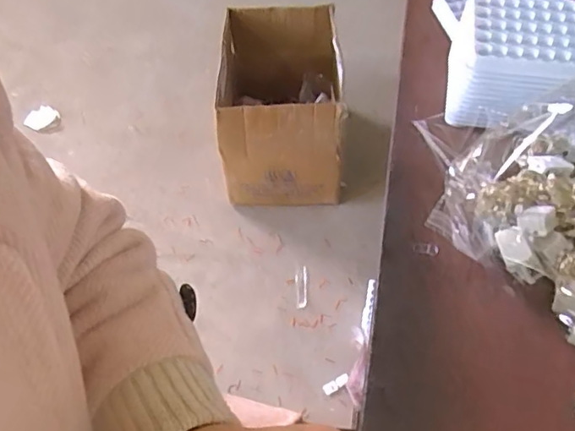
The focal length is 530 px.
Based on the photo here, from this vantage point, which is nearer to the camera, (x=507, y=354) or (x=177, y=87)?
(x=507, y=354)

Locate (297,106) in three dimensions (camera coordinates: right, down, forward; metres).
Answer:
(0.019, -0.224, 1.112)

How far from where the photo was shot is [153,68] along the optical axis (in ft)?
5.61

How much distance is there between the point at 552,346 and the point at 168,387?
253 millimetres

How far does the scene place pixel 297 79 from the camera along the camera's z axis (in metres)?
1.48

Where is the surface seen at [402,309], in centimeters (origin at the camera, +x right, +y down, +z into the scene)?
(8.1, 6.7, 38.0)

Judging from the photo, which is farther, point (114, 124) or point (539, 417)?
point (114, 124)

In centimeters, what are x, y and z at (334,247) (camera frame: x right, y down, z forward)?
(10.9, 7.5, 125.5)

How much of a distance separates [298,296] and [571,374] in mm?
857

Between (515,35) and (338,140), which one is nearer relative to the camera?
(515,35)

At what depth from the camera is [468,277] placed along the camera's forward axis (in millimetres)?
393

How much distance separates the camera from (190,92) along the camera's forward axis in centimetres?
161.2

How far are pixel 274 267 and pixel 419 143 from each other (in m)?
0.79

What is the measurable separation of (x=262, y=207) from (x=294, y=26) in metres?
0.47

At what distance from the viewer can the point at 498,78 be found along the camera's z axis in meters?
0.43

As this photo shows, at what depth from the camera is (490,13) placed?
0.46 metres

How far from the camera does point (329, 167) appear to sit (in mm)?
1195

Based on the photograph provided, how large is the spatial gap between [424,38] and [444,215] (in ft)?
0.77

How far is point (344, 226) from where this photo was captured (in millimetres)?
1290

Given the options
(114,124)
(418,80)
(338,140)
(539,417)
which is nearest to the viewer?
(539,417)

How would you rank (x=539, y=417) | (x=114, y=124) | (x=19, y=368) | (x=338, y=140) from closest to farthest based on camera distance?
(x=19, y=368), (x=539, y=417), (x=338, y=140), (x=114, y=124)

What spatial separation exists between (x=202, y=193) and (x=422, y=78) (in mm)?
935

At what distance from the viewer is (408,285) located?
39.0 centimetres
